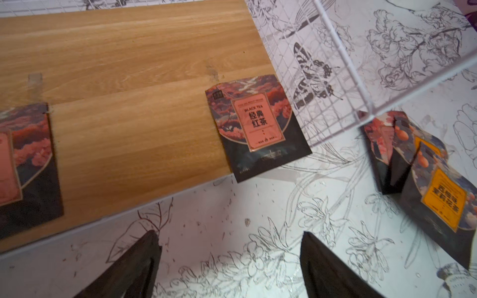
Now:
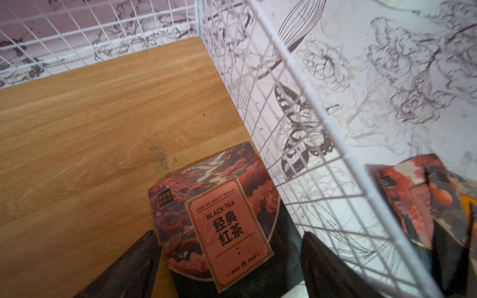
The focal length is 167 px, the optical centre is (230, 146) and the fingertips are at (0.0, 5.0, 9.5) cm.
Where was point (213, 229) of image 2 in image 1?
[248, 117]
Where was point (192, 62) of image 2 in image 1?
[236, 15]
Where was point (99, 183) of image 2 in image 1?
[172, 80]
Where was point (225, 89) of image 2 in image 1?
[260, 38]
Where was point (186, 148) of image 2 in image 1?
[231, 70]
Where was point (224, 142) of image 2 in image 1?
[257, 71]
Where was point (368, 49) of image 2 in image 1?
[368, 32]
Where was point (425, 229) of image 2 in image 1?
[386, 152]
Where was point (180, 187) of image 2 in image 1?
[228, 90]
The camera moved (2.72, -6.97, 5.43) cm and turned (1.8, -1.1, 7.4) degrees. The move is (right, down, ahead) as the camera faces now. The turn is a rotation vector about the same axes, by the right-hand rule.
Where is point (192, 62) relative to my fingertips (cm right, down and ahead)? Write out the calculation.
Match in image 1: (236, 15)
Lens distortion: small, but non-square pixels can throw off triangulation
Estimated depth ≈ 15.3 cm
Right of the camera ≈ -3.5 cm
Down from the camera ≈ -7.2 cm
Offset = (right, down, depth) − fingertips = (-3.5, -7.2, 15.3) − (0.0, 5.0, 9.5) = (-3.5, -12.2, 5.8) cm
Would closing now pinch that exact spot? no
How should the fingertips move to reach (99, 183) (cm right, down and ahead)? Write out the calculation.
Match in image 1: (172, 80)
Lens distortion: small, but non-square pixels can throw off triangulation
Estimated depth ≈ 11.0 cm
Right of the camera ≈ -8.7 cm
Down from the camera ≈ 2.3 cm
Offset = (right, down, depth) − fingertips = (-8.7, 2.3, 11.0) − (0.0, 5.0, 9.5) = (-8.7, -2.7, 1.5) cm
Would closing now pinch that exact spot? no
